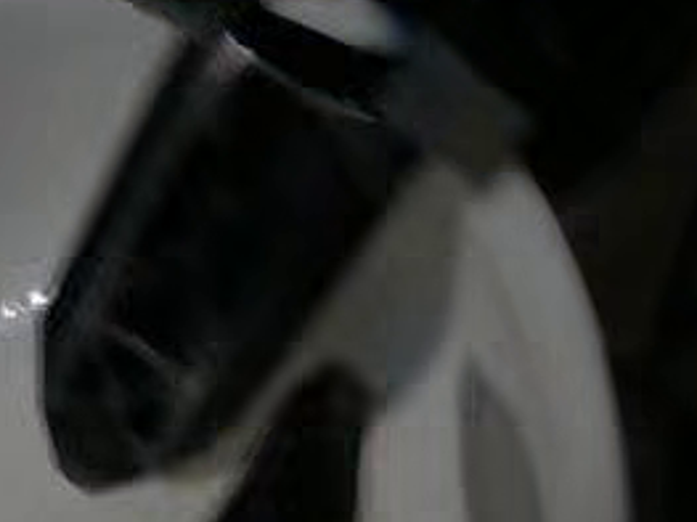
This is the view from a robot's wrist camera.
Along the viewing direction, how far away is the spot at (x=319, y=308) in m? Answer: Roughly 0.127 metres.
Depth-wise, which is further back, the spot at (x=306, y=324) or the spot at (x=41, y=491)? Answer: The spot at (x=41, y=491).
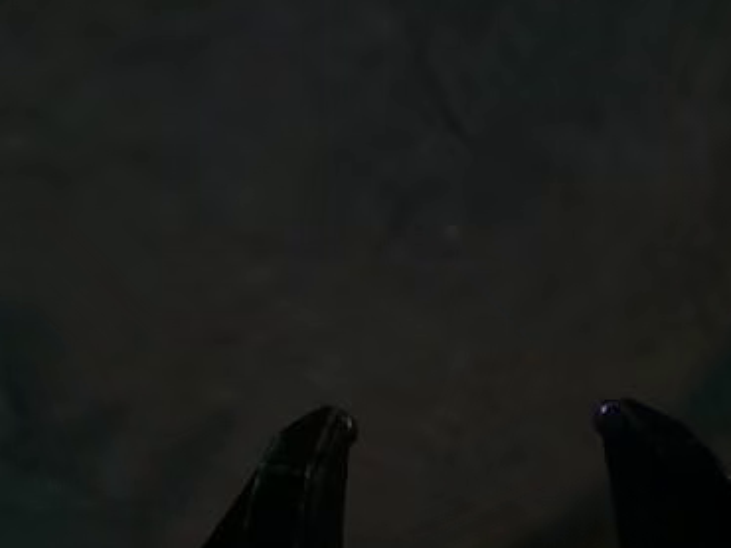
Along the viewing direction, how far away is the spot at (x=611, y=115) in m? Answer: Roughly 0.239 metres.
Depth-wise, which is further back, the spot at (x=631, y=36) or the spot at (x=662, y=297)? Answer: The spot at (x=662, y=297).
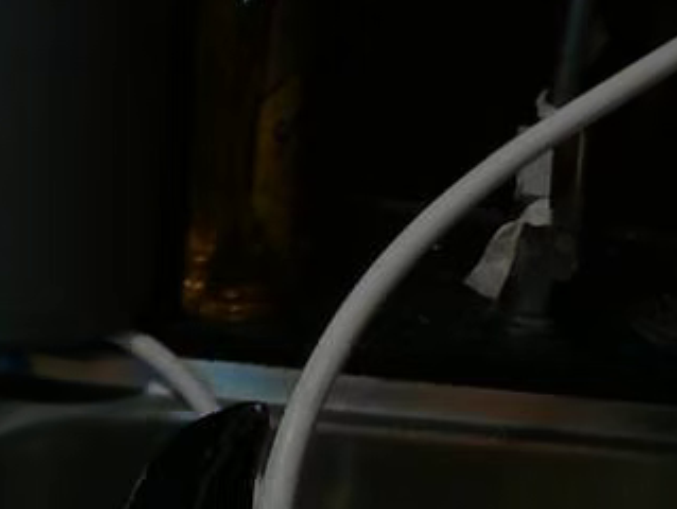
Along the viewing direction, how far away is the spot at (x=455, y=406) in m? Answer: Roughly 0.413 metres.
